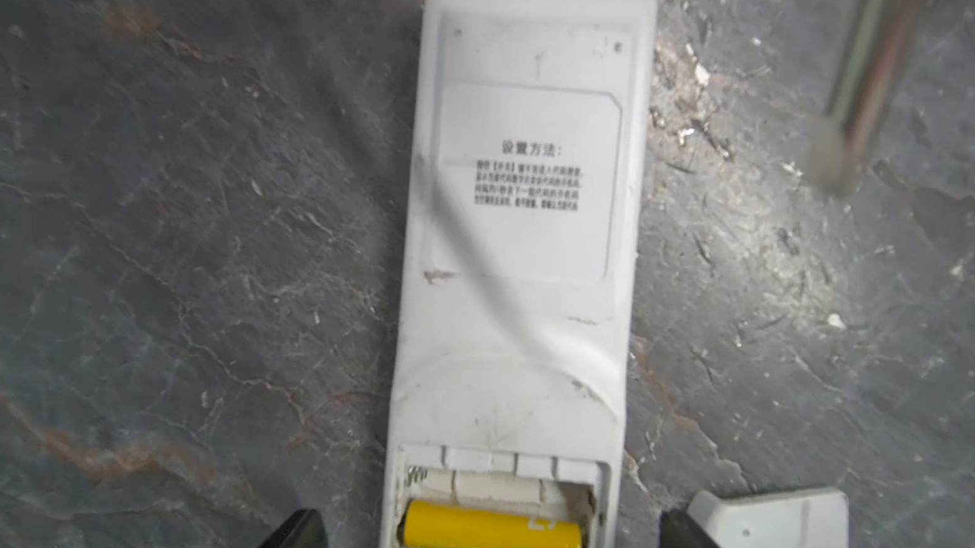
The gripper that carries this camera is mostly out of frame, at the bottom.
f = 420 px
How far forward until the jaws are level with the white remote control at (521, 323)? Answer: Roughly 0.025m.
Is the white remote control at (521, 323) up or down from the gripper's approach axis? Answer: Up.
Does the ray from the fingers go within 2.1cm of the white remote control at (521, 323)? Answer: no
